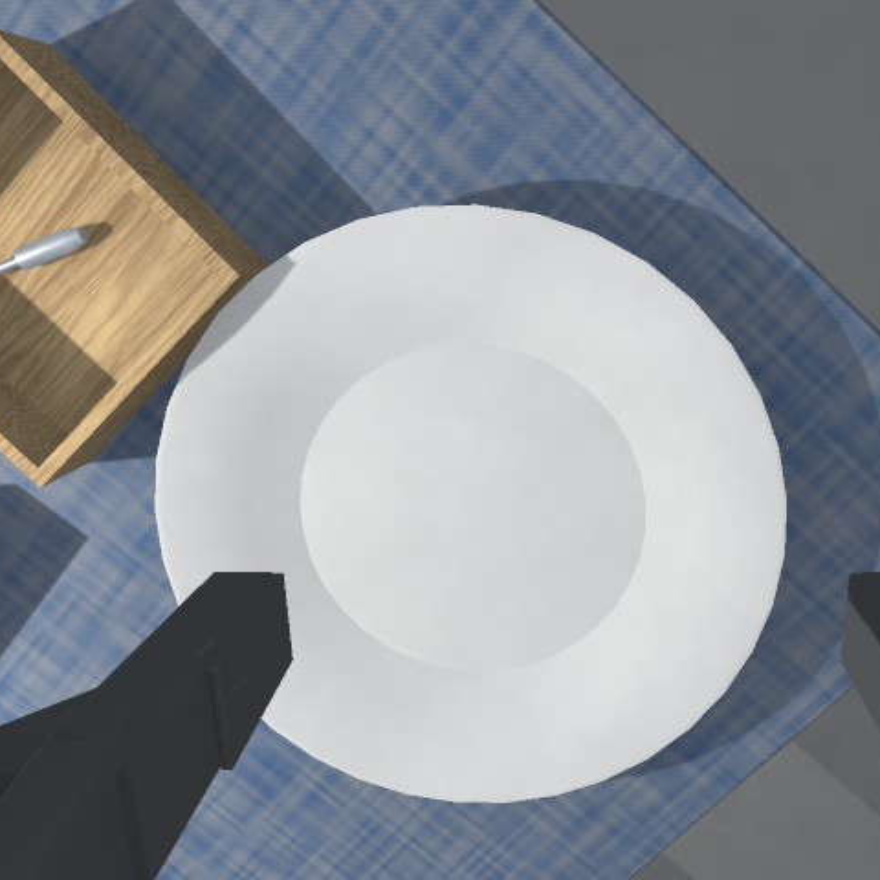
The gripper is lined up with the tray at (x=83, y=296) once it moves 19.6 cm to the left and 1.0 cm up.
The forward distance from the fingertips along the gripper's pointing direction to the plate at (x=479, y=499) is 23.7 cm.
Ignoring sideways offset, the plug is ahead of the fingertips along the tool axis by 23.8 cm.
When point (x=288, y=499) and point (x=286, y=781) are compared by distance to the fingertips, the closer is point (x=288, y=499).
